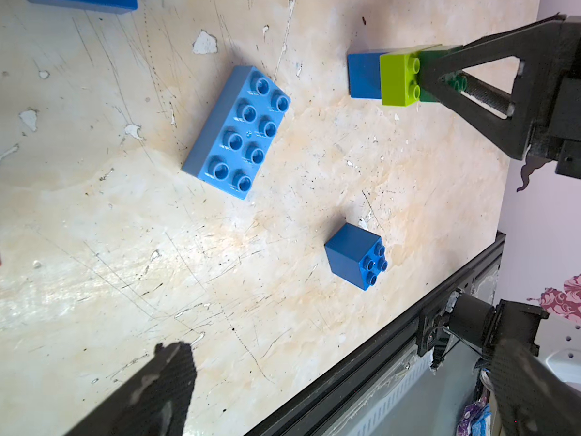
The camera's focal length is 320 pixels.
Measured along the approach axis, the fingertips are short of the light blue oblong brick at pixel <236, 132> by 10.3cm.
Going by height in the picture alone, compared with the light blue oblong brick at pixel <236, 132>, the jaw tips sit lower.
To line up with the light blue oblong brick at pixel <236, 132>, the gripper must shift left.
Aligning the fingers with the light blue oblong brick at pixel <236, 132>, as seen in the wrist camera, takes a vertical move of 3.1cm up.
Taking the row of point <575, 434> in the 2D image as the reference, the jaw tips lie above it.
